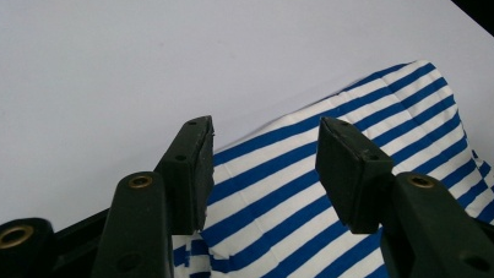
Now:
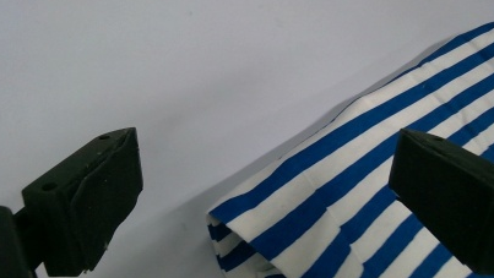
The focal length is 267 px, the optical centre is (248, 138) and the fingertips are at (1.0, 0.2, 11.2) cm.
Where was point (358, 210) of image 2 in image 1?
[265, 195]
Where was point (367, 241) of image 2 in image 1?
[269, 218]
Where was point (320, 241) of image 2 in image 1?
[225, 210]
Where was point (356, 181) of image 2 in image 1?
[266, 175]
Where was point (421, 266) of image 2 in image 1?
[311, 241]
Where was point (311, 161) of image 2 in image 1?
[231, 157]
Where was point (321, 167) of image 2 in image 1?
[238, 162]
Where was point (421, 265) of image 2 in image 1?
[311, 240]
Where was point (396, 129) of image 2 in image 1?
[310, 140]
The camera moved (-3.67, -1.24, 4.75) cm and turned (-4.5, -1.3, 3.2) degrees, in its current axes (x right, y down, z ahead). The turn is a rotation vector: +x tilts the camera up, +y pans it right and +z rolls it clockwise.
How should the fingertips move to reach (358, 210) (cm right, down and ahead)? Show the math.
Same point in image 1: (265, 195)
Lens distortion: small
With the camera's turn undone = (265, 195) rotated by (4.5, 1.3, -3.2) degrees = (273, 172)
Parallax in x = 273 - 358 = -85 px
Pixels from centre = 273 - 248 = 25 px
Depth = (focal length * move right - pixels from centre * move ahead) / parallax = (267 * (-3.67) - 25 * 4.75) / (-85) = (-979.89 - 118.75) / (-85) = -1098.64 / (-85) = 12.9 cm
Right of the camera = (x - centre x) * depth / focal length = (358 - 248) * 12.9 / 267 = 5.3 cm
Down from the camera = (y - centre y) * depth / focal length = (210 - 138) * 12.9 / 267 = 3.5 cm
From the fingertips = (right, down, depth) - fingertips = (5.3, 3.5, 12.9) - (1.0, 0.2, 11.2) = (4.3, 3.3, 1.7) cm
Between the fingers? no
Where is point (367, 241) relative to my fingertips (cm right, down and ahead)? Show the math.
Same point in image 1: (269, 218)
Lens distortion: small
With the camera's turn undone = (269, 218) rotated by (4.5, 1.3, -3.2) degrees = (278, 194)
Parallax in x = 278 - 367 = -89 px
Pixels from centre = 278 - 248 = 30 px
Depth = (focal length * move right - pixels from centre * move ahead) / parallax = (267 * (-3.67) - 30 * 4.75) / (-89) = (-979.89 - 142.5) / (-89) = -1122.39 / (-89) = 12.6 cm
Right of the camera = (x - centre x) * depth / focal length = (367 - 248) * 12.6 / 267 = 5.6 cm
Down from the camera = (y - centre y) * depth / focal length = (241 - 138) * 12.6 / 267 = 4.9 cm
From the fingertips = (right, down, depth) - fingertips = (5.6, 4.9, 12.6) - (1.0, 0.2, 11.2) = (4.6, 4.7, 1.4) cm
Between the fingers? no
